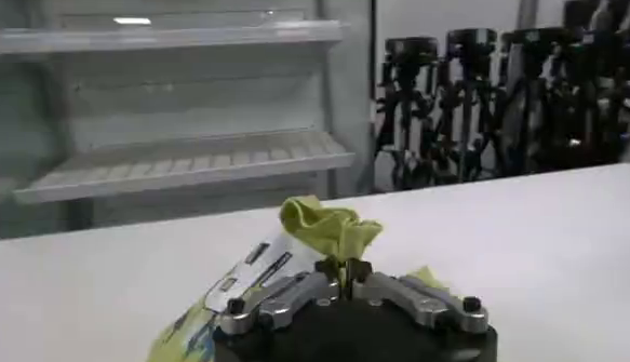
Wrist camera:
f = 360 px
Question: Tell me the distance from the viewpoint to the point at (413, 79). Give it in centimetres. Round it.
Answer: 118

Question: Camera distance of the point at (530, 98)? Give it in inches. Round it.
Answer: 52

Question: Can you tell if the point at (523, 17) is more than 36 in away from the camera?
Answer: Yes.

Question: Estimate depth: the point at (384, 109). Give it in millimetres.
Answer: 1321

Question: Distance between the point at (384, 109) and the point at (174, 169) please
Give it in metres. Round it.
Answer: 0.76

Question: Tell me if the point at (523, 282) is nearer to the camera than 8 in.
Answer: No.

